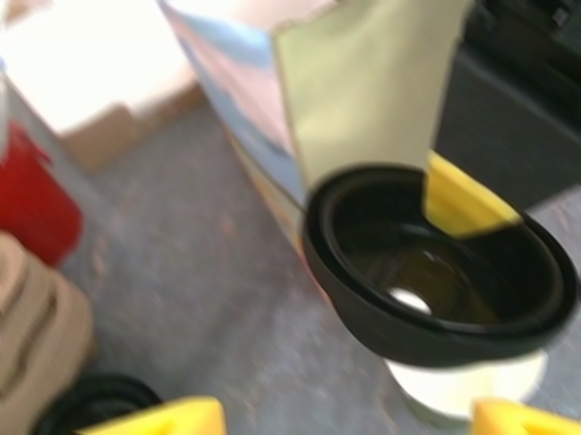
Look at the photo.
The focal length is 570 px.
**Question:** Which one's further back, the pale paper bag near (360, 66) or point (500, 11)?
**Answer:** The pale paper bag near (360, 66).

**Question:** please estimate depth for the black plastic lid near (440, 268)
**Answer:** About 20.7 cm.

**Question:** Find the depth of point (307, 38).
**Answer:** About 23.8 cm.

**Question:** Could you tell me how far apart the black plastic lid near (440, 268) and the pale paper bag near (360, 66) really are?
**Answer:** About 10.7 cm.

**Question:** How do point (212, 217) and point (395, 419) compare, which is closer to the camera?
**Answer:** Point (395, 419).

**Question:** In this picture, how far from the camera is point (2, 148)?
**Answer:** About 44.3 cm.

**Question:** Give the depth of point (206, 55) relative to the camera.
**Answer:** About 26.0 cm.

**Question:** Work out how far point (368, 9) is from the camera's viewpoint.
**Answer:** About 24.7 cm.

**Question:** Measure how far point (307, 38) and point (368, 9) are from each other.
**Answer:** About 3.2 cm.

